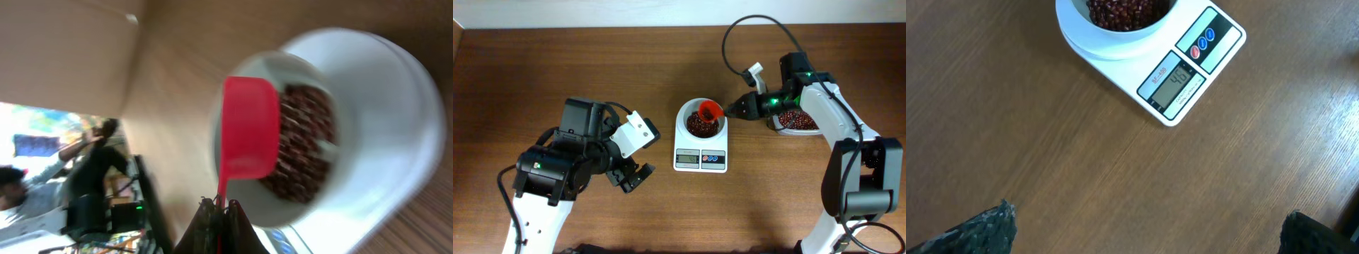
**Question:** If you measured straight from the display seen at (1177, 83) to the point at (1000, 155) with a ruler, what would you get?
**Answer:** 236mm.

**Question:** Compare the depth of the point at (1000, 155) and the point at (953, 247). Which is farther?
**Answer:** The point at (1000, 155).

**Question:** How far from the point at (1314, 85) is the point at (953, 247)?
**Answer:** 388mm.

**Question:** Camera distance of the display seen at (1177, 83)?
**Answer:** 339mm.

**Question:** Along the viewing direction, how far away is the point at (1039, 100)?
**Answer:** 373mm.

